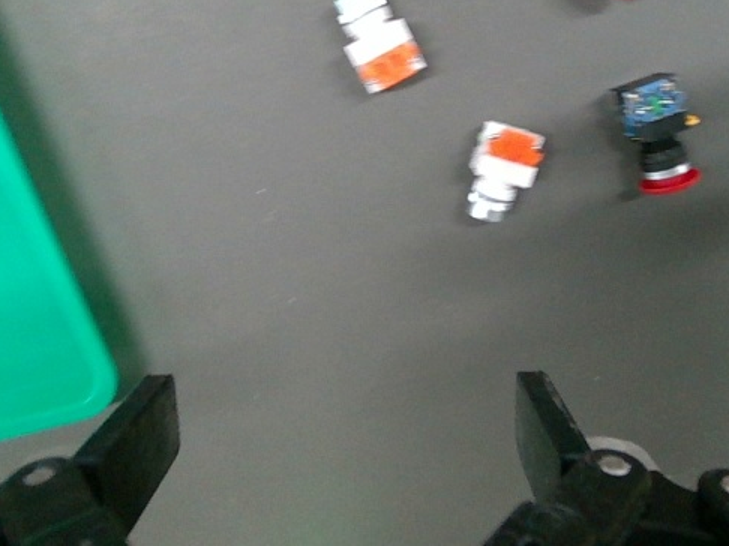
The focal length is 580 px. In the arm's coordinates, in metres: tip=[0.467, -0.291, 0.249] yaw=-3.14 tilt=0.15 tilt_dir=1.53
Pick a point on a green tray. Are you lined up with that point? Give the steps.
Green tray: at (6, 359)
Where the gripper would land: (372, 194)
Error right in the image: about -0.287 m
Error up in the image: about -0.127 m
Image right, in the arm's axes = (cos(yaw), sin(yaw)) = (cos(-3.14), sin(-3.14)) = (-1.000, -0.002)
Image up, in the arm's axes = (-sin(yaw), cos(yaw)) = (0.002, -1.000)
Move = error right * image right + error up * image up = -0.287 * (-1.000, -0.002) + (-0.127) * (0.002, -1.000) = (0.287, 0.128) m
Goal = tip + move = (0.467, -0.291) + (0.287, 0.128) = (0.754, -0.163) m
Length of the move = sqrt(0.287^2 + 0.128^2) = 0.314 m
Lined up (within 0.02 m)? 0.314 >= 0.02, so no
